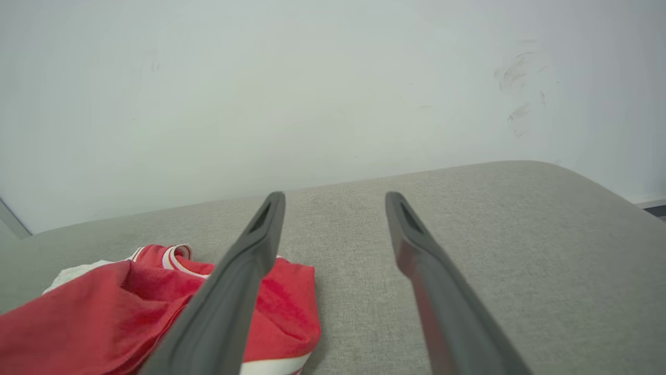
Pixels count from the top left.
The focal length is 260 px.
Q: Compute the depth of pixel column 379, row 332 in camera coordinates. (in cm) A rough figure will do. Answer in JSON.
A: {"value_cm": 19}
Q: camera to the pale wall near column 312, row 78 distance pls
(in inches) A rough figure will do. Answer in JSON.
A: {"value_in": 20}
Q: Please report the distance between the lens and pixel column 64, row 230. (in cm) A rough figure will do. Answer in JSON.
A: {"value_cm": 48}
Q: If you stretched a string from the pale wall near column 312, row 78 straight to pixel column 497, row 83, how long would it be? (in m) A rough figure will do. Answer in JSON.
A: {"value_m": 0.38}
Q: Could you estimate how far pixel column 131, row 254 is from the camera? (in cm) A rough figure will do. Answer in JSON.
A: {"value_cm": 34}
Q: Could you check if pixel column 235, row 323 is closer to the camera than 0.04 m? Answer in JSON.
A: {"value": false}
